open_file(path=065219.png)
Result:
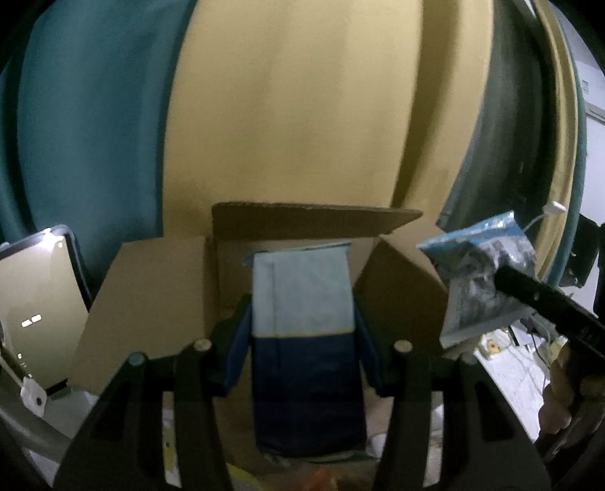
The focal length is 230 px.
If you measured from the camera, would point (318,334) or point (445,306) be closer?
Point (318,334)

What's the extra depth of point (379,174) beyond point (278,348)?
22.2 cm

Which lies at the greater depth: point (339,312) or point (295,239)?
Point (295,239)

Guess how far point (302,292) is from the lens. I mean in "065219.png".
10.6 cm

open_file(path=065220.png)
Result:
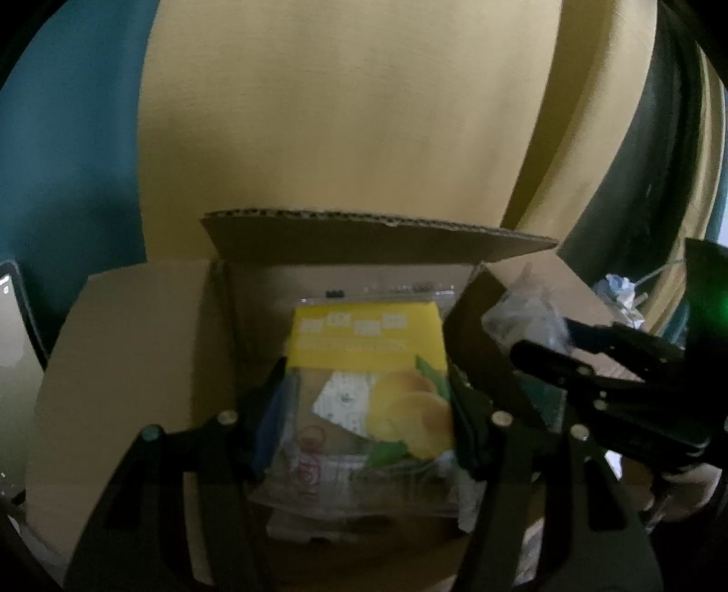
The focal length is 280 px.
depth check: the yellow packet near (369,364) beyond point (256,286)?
No

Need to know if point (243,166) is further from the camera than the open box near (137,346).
Yes

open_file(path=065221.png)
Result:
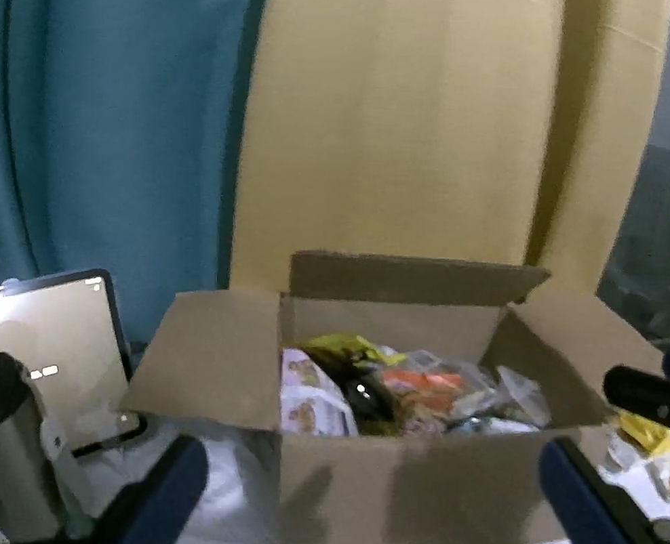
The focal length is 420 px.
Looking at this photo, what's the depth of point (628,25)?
30.0 cm

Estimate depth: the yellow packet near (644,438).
35.9 cm

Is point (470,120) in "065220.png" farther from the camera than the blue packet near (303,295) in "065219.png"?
Yes

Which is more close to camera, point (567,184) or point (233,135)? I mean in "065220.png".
Point (233,135)

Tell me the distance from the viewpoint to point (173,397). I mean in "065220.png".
10.2 cm

